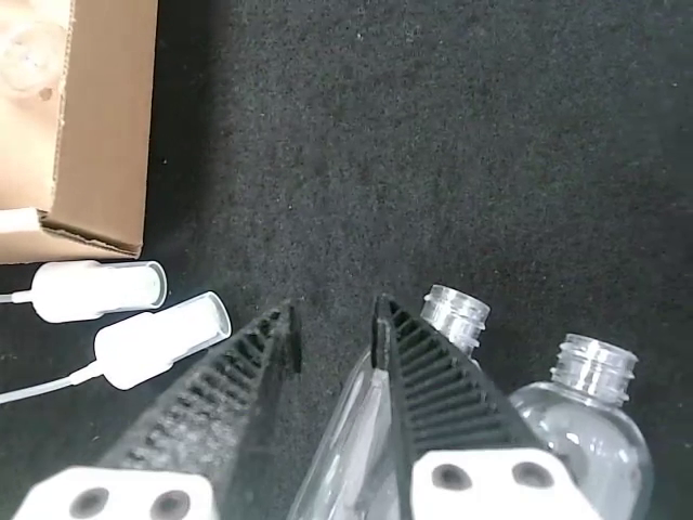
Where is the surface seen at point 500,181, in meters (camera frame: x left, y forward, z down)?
(-0.057, 0.173, -0.026)

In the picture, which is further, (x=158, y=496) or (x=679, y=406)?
(x=679, y=406)

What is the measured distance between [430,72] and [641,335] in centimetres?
11.6

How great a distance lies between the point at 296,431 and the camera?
6.79 inches

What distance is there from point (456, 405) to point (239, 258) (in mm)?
116

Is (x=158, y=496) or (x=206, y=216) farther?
(x=206, y=216)

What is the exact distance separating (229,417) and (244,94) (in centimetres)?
14.6

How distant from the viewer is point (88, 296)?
170 millimetres

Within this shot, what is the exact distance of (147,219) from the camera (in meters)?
0.200

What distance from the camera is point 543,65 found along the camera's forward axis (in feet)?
0.579

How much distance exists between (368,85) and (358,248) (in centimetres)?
6.4

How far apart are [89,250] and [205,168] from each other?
2.18 inches

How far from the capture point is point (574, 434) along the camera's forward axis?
12.4cm

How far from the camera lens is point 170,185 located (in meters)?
0.201

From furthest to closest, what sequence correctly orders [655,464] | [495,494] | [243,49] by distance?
[243,49] → [655,464] → [495,494]

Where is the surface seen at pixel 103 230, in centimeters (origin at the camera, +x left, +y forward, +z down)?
(7.8, 16.3, -0.8)

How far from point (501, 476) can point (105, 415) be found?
0.536 feet

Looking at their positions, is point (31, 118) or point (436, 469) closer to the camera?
point (436, 469)

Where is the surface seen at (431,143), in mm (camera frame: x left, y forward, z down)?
(-34, 180, -41)

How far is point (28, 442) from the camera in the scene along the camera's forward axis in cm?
19.5

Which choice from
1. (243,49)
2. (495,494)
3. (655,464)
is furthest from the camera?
(243,49)

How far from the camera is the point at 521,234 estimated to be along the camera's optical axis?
6.60 inches

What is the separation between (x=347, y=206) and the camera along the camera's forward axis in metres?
0.183
